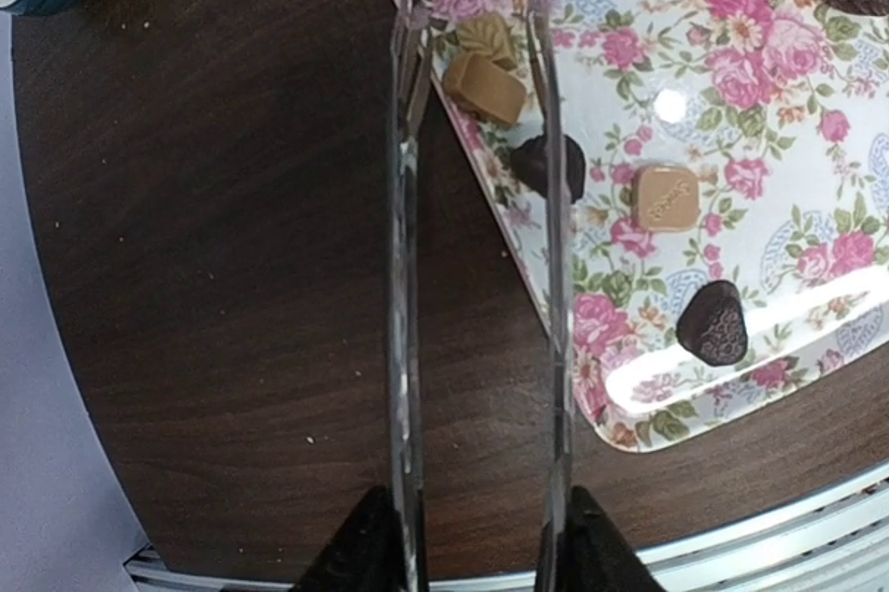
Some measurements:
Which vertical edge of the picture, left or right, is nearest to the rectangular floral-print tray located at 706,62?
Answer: right
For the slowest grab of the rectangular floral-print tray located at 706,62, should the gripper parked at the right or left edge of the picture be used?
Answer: left
